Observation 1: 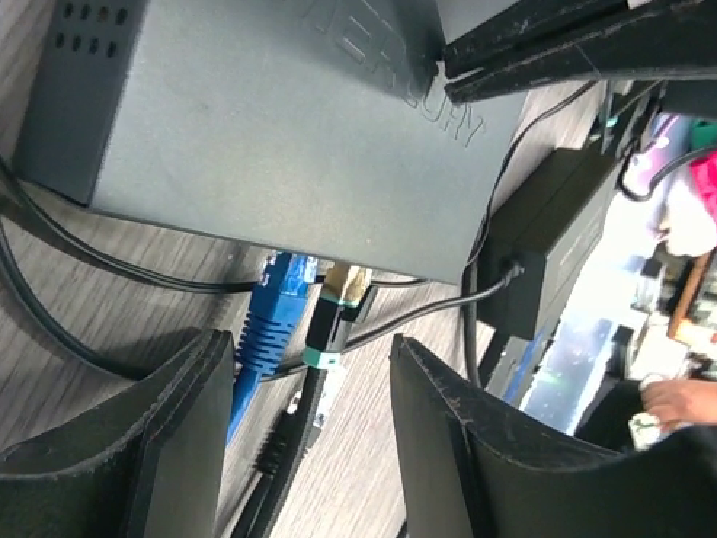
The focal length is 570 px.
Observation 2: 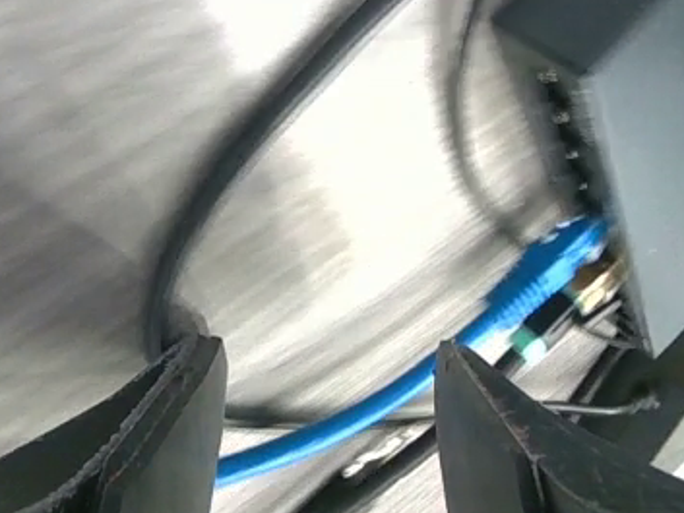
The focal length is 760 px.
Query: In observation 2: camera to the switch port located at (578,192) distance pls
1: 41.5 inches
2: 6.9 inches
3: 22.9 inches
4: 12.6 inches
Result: 2
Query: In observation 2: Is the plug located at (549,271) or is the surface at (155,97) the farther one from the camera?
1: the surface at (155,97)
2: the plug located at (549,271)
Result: 2
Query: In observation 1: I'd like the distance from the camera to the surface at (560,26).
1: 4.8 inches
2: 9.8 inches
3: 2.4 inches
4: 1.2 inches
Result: 1
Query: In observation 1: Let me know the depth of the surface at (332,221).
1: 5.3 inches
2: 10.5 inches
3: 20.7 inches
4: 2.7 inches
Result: 1
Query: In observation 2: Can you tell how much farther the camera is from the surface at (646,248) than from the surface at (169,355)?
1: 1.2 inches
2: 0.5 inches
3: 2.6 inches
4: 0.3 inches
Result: 3
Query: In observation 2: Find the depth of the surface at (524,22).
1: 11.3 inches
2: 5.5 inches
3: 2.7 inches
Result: 2
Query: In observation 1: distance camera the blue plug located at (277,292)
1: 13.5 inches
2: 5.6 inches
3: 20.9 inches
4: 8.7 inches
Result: 2
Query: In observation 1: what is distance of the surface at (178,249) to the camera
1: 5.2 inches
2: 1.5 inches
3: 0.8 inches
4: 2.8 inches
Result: 1
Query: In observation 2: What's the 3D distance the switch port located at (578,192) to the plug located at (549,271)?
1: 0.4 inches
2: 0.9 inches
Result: 2
